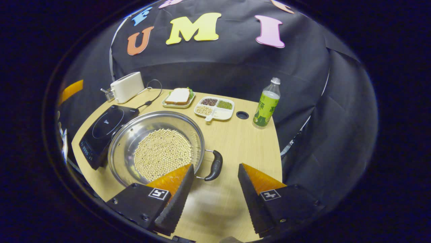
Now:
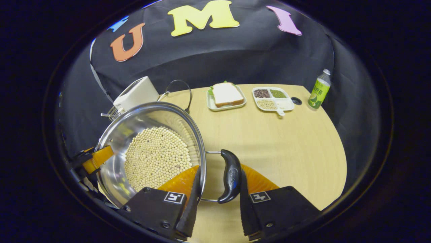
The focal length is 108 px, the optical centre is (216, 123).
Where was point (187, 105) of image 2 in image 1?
[153, 98]
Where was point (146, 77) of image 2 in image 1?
[138, 72]
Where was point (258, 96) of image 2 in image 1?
[203, 103]
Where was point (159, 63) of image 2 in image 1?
[152, 64]
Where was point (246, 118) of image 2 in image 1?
hidden
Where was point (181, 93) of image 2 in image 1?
[157, 90]
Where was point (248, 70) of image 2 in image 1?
[217, 82]
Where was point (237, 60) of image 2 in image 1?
[208, 71]
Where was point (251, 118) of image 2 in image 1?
hidden
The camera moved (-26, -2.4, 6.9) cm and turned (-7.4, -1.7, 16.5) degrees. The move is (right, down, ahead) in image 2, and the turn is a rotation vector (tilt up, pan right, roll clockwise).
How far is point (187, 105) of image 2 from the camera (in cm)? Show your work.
In image 1: (153, 98)
Lens distortion: too large to triangulate
Estimated depth ≈ 45.4 cm
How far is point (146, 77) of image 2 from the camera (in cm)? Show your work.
In image 1: (138, 72)
Lens distortion: too large to triangulate
Estimated depth ≈ 41.7 cm
